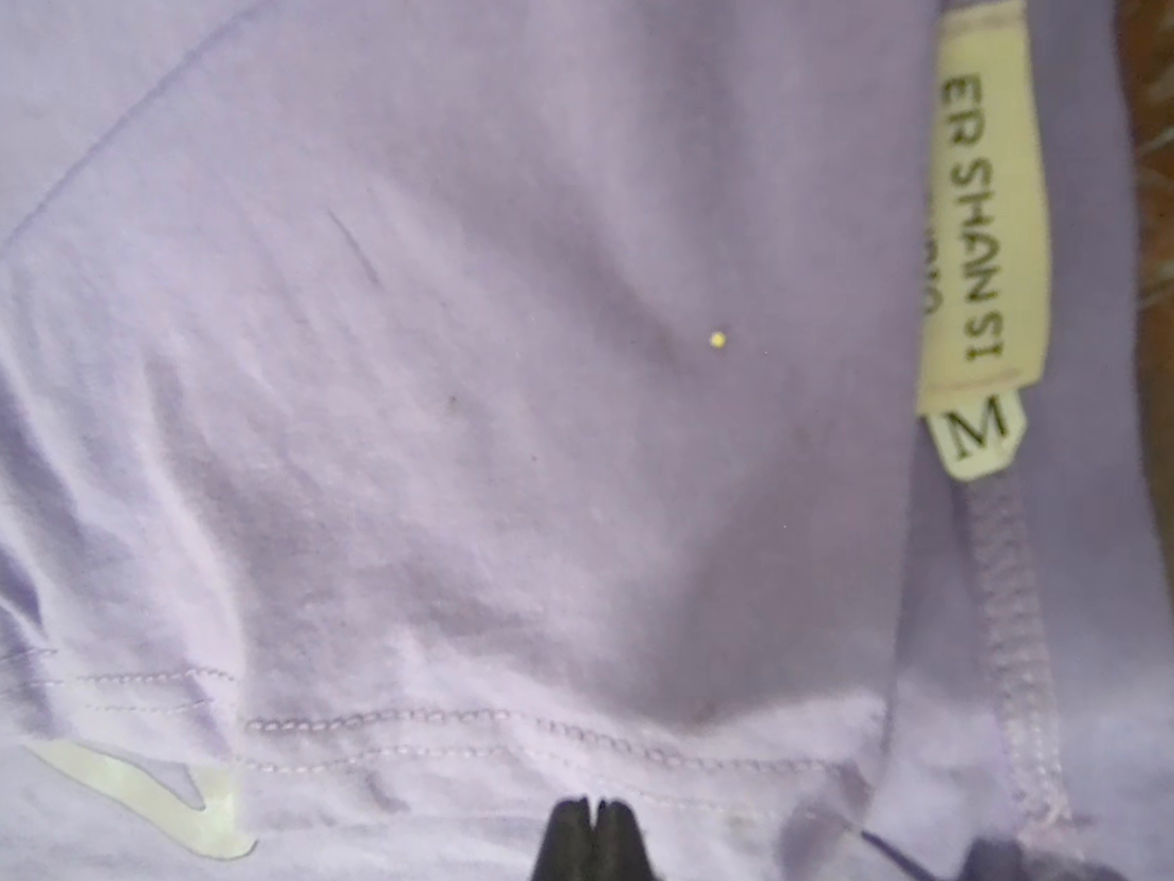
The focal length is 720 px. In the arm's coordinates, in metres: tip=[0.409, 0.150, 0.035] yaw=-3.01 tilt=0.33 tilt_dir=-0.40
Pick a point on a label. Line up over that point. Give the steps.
Label: pixel (986, 215)
Where the gripper would land: (609, 735)
Error right in the picture ≈ 0.043 m
Error up in the picture ≈ 0.073 m
Picture right, in the arm's axes = (cos(yaw), sin(yaw)) = (cos(-3.01), sin(-3.01)) = (-0.991, -0.131)
Picture up, in the arm's axes = (-sin(yaw), cos(yaw)) = (0.131, -0.991)
Move = error right × picture right + error up × picture up = 0.043 × (-0.991, -0.131) + 0.073 × (0.131, -0.991) = (-0.033, -0.078) m
Target = tip + move = (0.409, 0.150) + (-0.033, -0.078) = (0.376, 0.072) m
Distance to move = √((-0.033)² + (-0.078)²) = 0.085 m
Lined up already (within 0.02 m)? 0.085 ≥ 0.02, so no
